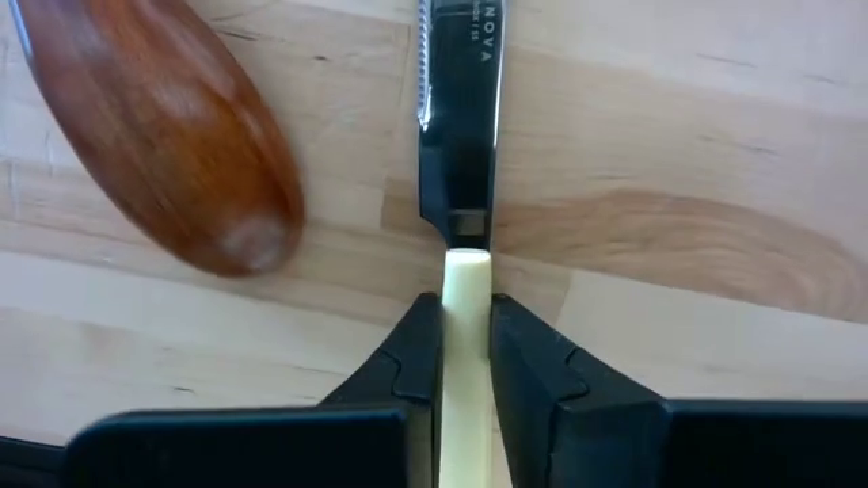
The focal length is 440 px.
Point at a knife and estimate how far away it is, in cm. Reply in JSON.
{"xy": [456, 148], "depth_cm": 7.1}
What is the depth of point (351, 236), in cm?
7.8
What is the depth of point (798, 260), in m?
0.084
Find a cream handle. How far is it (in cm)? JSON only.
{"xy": [465, 411], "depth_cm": 8.4}
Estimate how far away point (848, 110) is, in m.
0.075
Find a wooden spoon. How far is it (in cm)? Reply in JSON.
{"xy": [115, 73], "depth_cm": 6.5}
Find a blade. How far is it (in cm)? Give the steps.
Pixel: (468, 35)
Endpoints: (419, 123), (496, 124)
Span in pixels = √((496 - 419)² + (124 - 123)²) = 77 px
True span ≈ 1.2 cm
Distance = focal length × true span / span in pixels = 440 × 1.2 / 77 = 6.9 cm
